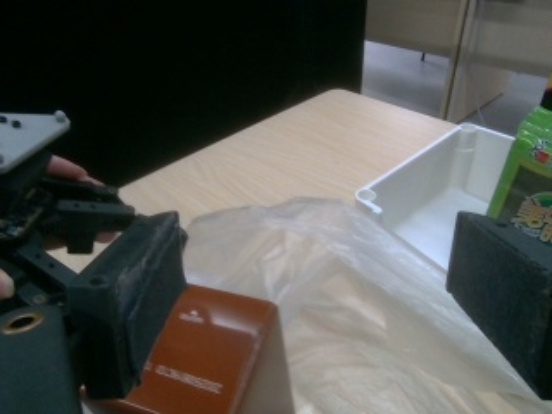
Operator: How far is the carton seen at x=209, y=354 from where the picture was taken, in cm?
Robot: 11.7 cm
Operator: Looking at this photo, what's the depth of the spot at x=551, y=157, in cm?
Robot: 27.8 cm
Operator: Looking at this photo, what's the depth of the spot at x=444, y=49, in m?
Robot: 1.702 m
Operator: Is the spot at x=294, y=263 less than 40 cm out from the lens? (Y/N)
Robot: Y
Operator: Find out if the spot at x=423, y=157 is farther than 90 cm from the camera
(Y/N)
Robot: N
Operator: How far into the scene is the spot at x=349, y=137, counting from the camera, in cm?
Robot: 59.0 cm
